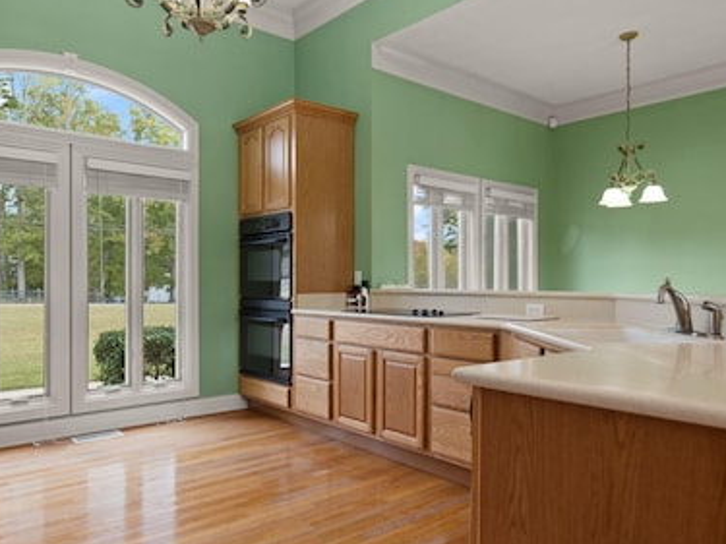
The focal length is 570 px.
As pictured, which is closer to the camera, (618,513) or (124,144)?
(618,513)

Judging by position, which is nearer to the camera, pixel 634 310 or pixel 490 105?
pixel 634 310

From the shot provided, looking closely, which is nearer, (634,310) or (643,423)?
(643,423)

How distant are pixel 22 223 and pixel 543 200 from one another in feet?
17.7

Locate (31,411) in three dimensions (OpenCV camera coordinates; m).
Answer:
(-2.28, 0.96, 3.65)

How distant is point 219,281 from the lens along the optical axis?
4.69 meters

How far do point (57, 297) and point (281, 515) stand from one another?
2333 mm

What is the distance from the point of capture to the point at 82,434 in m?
3.83

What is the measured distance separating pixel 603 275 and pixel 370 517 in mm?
4774

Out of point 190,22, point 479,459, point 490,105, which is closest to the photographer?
point 479,459

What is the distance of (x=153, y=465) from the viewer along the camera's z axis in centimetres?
325

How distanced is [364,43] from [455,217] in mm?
1884

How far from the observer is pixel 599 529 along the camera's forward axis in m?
1.06

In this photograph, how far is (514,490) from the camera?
118cm

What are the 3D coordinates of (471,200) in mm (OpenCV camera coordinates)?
(1042, -700, 5781)

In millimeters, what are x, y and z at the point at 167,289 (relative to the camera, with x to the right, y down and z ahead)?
(-1586, 142, 4423)

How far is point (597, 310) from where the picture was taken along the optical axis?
3251mm

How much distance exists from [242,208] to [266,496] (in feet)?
8.64

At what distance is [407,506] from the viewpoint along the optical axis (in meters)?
2.83

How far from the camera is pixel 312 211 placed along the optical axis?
4393mm

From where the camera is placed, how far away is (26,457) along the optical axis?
10.9 feet

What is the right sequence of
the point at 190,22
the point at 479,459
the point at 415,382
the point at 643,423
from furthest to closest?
the point at 415,382
the point at 190,22
the point at 479,459
the point at 643,423

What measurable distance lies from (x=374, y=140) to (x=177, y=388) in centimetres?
255
